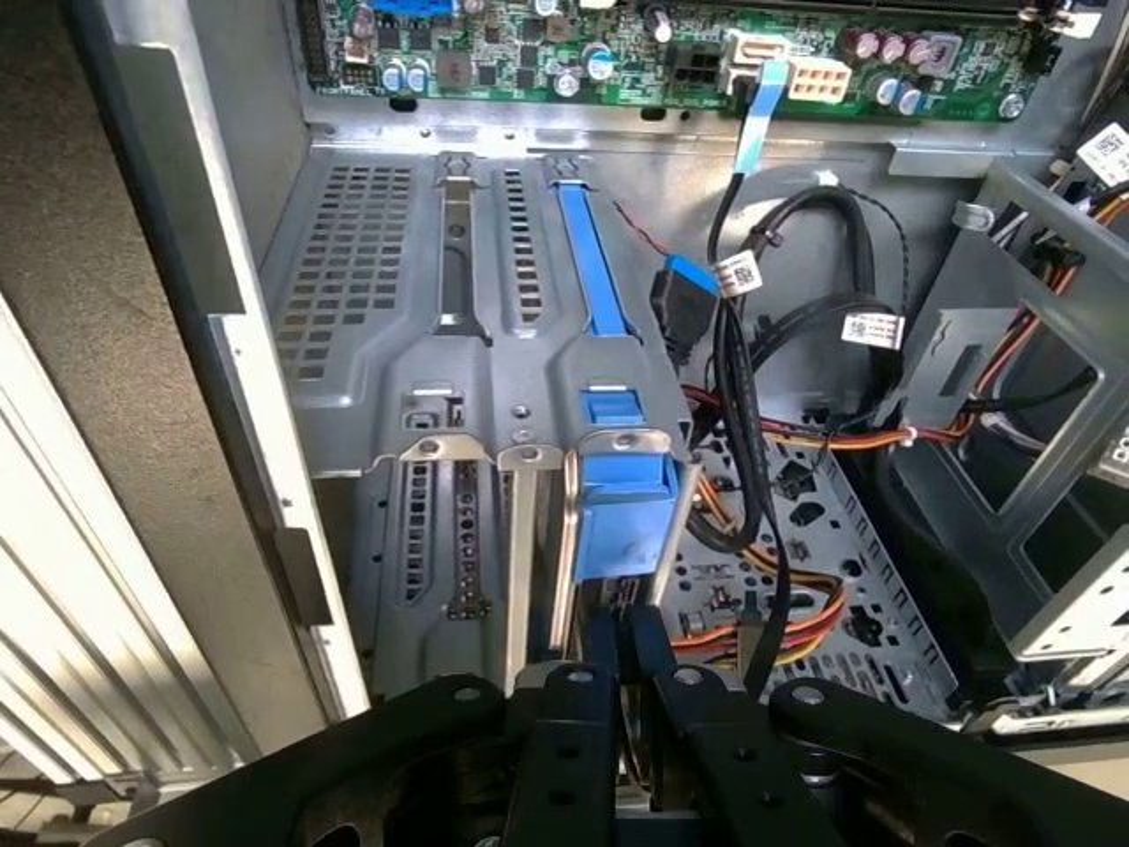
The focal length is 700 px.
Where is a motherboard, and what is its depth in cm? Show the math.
Position in the image: (653, 57)
Edge pixels: (304, 49), (1048, 71)
Size in the image = √((1048 − 304)² + (71 − 49)²) = 744 px
True size ≈ 24.2 cm
Distance = focal length × true size ÷ size in the image = 700 × 24.2 ÷ 744 = 22.8 cm
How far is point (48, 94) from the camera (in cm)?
6.7
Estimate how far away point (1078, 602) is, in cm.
19.3
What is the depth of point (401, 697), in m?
0.103
